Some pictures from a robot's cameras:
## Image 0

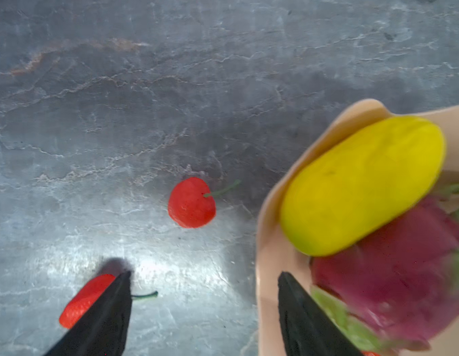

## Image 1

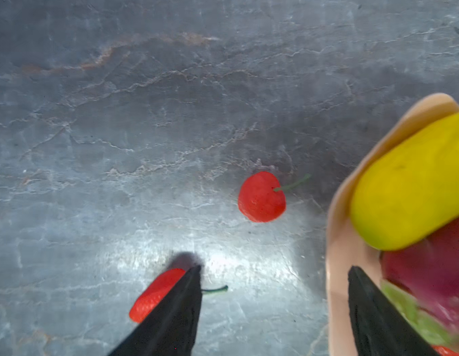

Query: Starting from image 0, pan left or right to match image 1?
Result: left
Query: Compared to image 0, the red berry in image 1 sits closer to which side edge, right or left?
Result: right
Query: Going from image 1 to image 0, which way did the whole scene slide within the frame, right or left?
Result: left
